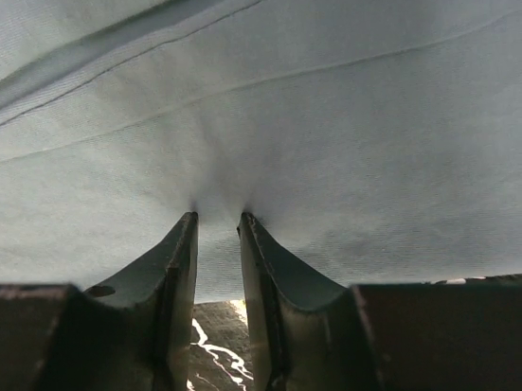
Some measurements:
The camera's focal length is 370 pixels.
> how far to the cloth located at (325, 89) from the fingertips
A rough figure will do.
3 inches
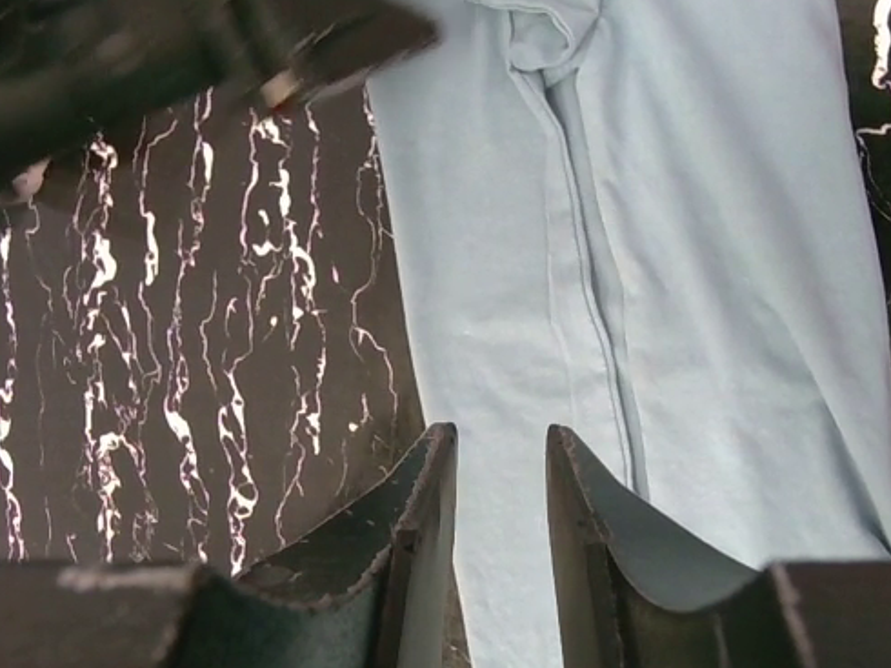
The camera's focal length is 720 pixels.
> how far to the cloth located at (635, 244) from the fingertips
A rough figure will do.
9 inches
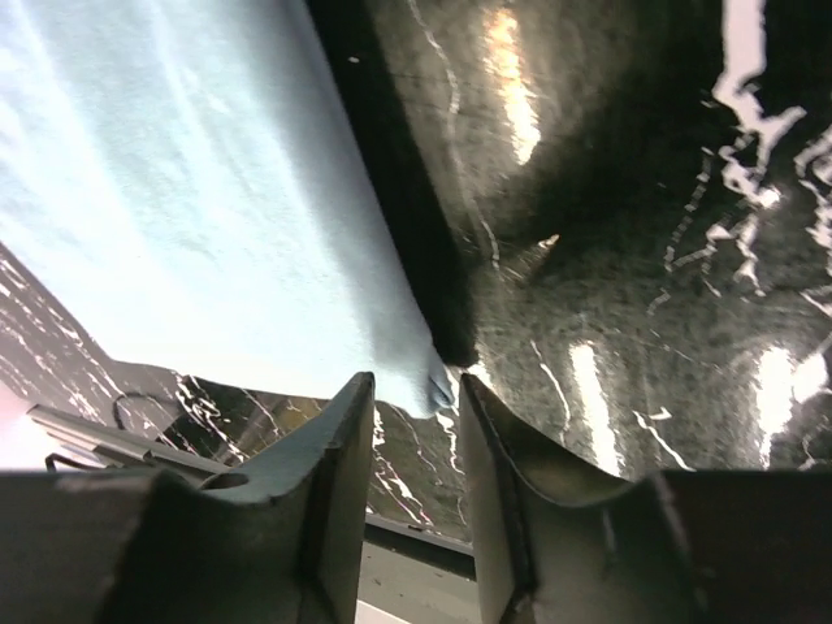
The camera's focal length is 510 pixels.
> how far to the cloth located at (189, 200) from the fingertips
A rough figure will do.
4 inches
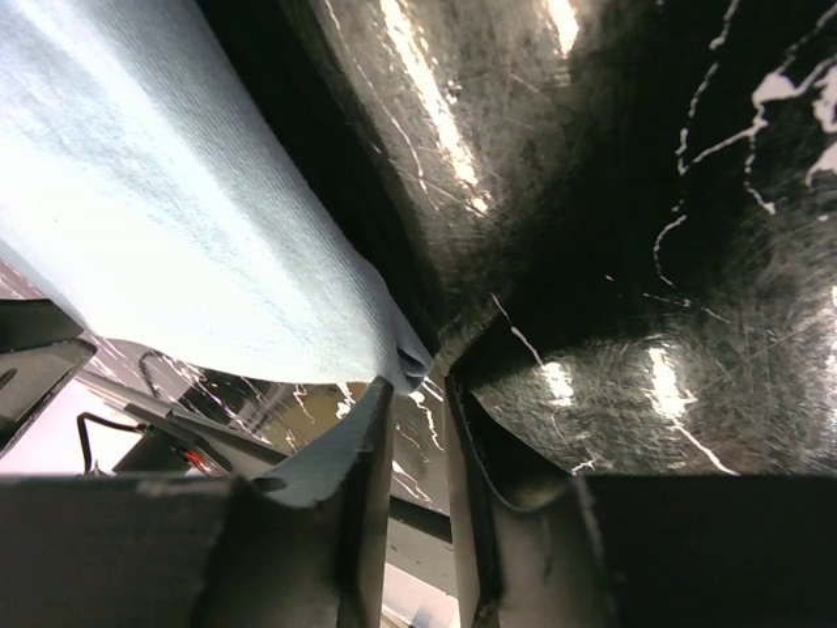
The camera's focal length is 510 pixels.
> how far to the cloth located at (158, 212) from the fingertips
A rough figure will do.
3 inches
